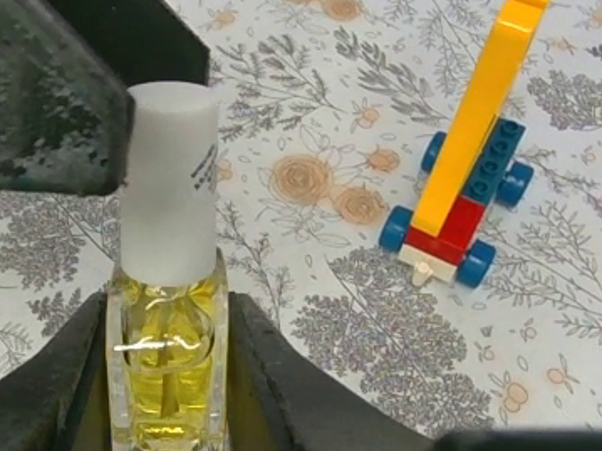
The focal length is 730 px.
<question>What's the distance to the surface at (x=240, y=193) from the camera position? Reply in plain English.</question>
<answer>Roughly 47 cm from the viewpoint.</answer>
<question>How long would a straight line from the surface at (x=161, y=331) to the surface at (x=240, y=193) be? Reply in plain English.</question>
<answer>Close to 36 cm.</answer>
<question>Please compute the straight-line distance between the surface at (x=331, y=82) and the surface at (x=183, y=215). Reply in plain English.</question>
<answer>Roughly 43 cm in a straight line.</answer>
<question>Estimate depth: the surface at (x=161, y=331). Reply in plain English.</question>
<answer>Its depth is about 12 cm.</answer>
<question>What depth would a depth sensor at the camera report for the surface at (x=435, y=15)? Reply in plain English.</question>
<answer>Looks like 56 cm.</answer>
<question>quick q: the surface at (x=540, y=247) under 30 cm from the cam?</question>
<answer>nope</answer>
<question>Estimate the distance from the camera to the surface at (x=183, y=215). Reply in plain English.</question>
<answer>It's about 11 cm away.</answer>
<question>Give me the depth of the surface at (x=331, y=82). Reply in plain English.</question>
<answer>52 cm.</answer>
